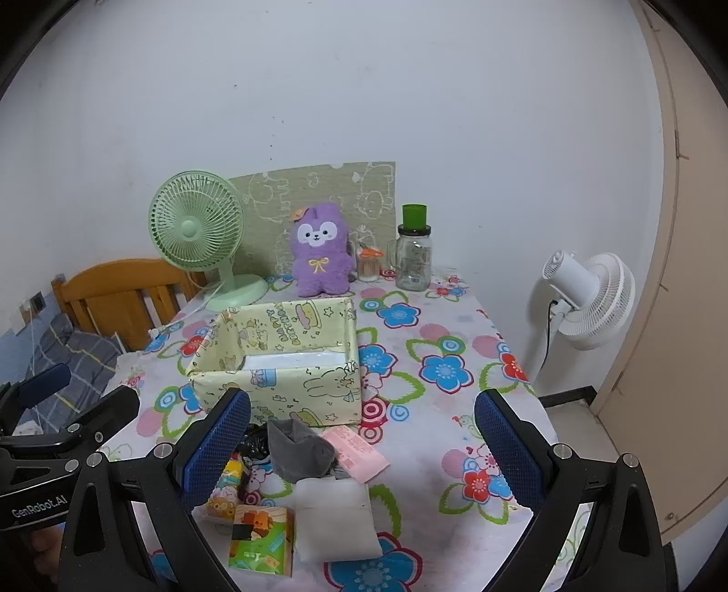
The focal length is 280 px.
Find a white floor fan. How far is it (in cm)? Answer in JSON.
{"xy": [597, 290], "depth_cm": 53.8}
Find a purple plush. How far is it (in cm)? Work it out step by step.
Position in the image: (322, 262)
Edges: (292, 251), (346, 247)
Size in pixels = √((346 − 292)² + (251 − 247)²) = 54 px
True size ≈ 12.4 cm
Distance from the camera = focal length × true size ÷ size in pixels = 280 × 12.4 ÷ 54 = 64.3 cm
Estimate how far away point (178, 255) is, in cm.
48.3
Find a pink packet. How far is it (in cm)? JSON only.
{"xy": [357, 455], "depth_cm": 27.0}
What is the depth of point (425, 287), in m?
0.618
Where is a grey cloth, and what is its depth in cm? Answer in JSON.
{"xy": [299, 453], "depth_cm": 23.6}
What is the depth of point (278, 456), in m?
0.247
